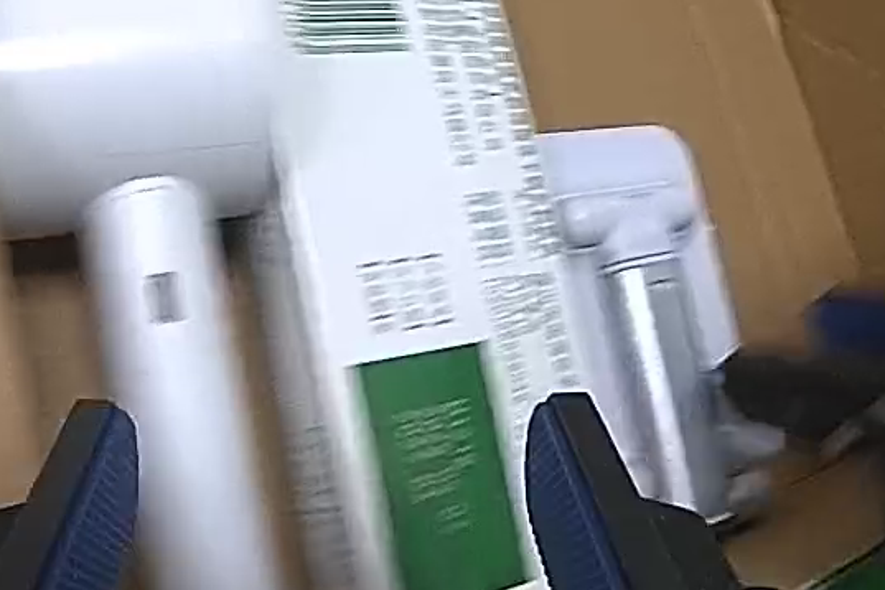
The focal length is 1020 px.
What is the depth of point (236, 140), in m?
0.183
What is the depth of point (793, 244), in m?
0.274
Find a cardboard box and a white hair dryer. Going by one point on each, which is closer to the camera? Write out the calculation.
Cardboard box: pixel (407, 249), depth ≈ 19.5 cm
White hair dryer: pixel (114, 71), depth ≈ 17.3 cm
Compare the depths: 17.3 < 19.5
Answer: white hair dryer
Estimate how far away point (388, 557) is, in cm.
17.3
